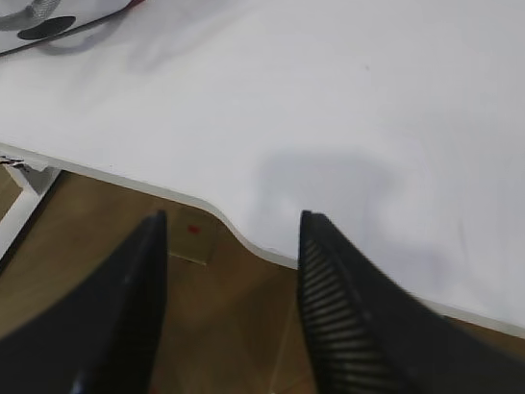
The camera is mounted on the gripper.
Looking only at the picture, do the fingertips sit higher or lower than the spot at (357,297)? The fingertips are higher in the picture.
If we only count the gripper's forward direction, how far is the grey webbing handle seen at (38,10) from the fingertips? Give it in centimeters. Something like 28.4 centimeters.
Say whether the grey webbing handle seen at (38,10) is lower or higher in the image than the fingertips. In the image, the grey webbing handle seen at (38,10) appears higher than the fingertips.
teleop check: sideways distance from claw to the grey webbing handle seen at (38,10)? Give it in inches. Estimate: 5.6 inches to the left.
